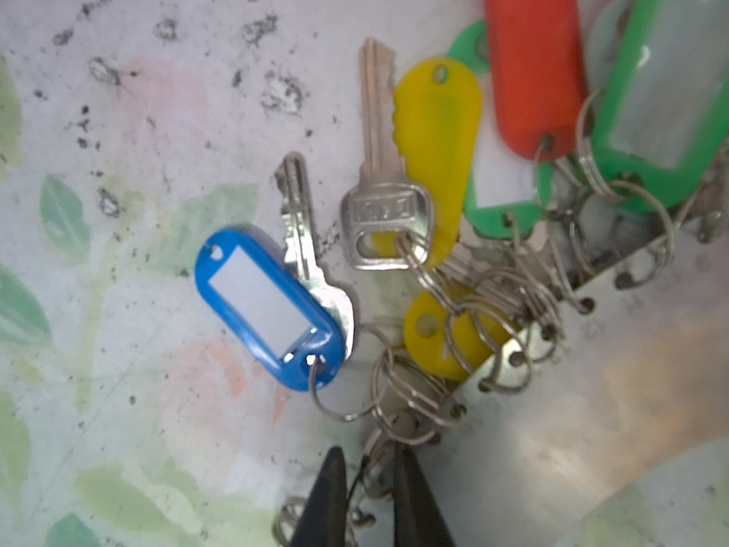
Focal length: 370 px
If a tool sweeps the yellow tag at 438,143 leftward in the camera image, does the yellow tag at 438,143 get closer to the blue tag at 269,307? yes
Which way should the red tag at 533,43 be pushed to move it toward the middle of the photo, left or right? left
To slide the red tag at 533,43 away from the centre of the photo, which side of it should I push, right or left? left
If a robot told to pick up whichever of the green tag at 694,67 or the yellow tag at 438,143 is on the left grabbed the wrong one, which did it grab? the green tag
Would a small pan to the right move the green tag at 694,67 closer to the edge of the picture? no
